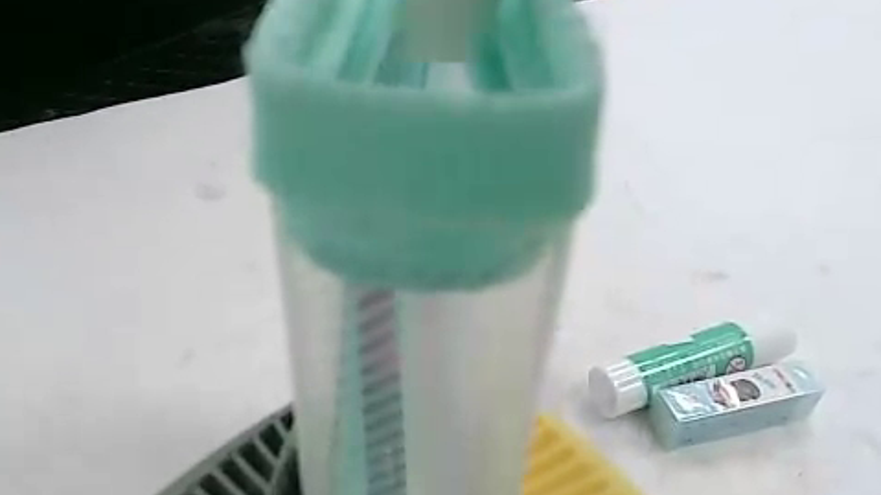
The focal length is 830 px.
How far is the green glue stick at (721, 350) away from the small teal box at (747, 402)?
2.2 centimetres.
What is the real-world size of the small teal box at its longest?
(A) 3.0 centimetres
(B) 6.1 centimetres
(B) 6.1 centimetres
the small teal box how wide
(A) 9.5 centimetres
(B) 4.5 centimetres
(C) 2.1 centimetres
(C) 2.1 centimetres
